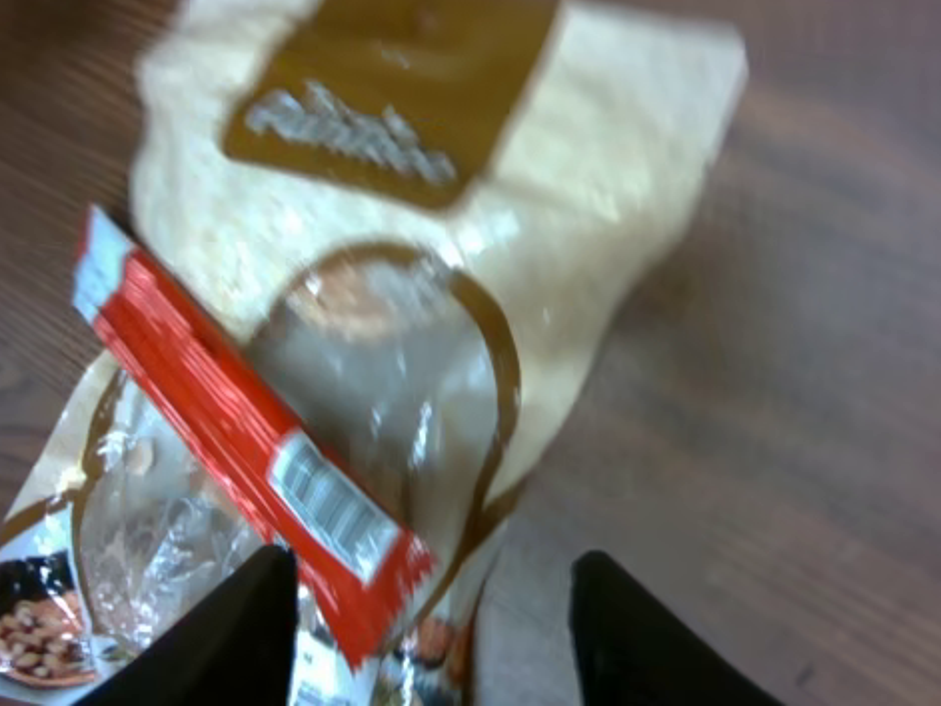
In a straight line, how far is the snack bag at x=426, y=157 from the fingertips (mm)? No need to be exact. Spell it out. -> Ninety-seven millimetres
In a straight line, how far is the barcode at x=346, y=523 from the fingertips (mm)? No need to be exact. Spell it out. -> Forty-three millimetres
